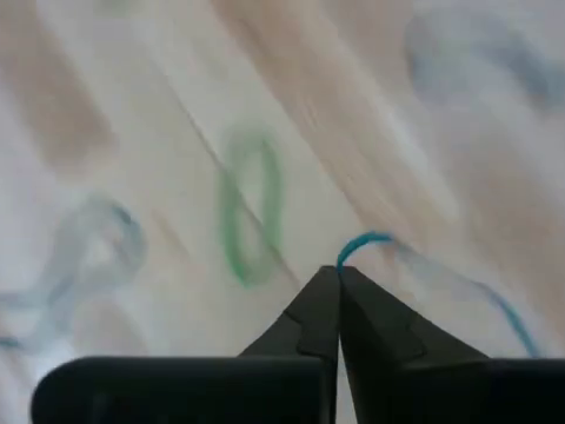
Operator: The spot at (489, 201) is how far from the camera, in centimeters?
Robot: 17.8 cm.
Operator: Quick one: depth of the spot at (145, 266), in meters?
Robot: 0.218 m.
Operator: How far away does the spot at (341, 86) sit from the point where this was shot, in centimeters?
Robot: 19.6 cm.
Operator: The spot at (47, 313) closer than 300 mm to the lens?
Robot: Yes.
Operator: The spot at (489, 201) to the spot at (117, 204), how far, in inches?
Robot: 7.8 in.
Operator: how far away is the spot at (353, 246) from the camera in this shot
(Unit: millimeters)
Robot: 192 mm.
